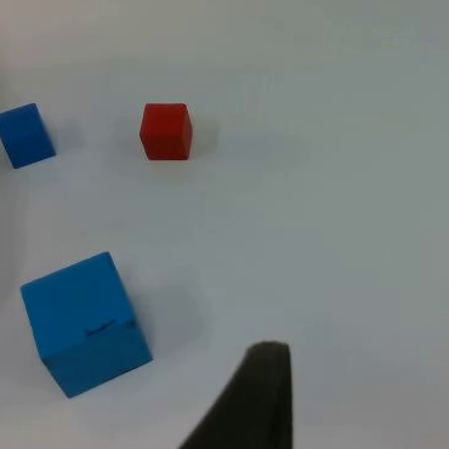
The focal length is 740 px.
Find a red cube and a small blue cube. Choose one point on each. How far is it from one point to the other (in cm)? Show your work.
Red cube: pixel (164, 130), depth: about 50.3 cm
Small blue cube: pixel (23, 135), depth: about 50.6 cm
Offset across the image: about 9.5 cm
Depth offset = 50.6 - 50.3 = 0.3 cm
Straight-line distance = sqrt(offset across the image^2 + depth offset^2) = sqrt(9.5^2 + 0.3^2) = 9.5 cm
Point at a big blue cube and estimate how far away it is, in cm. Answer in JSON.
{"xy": [85, 323], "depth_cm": 38.5}
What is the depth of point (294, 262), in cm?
46.2
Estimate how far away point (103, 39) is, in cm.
61.2
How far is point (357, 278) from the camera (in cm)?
45.3
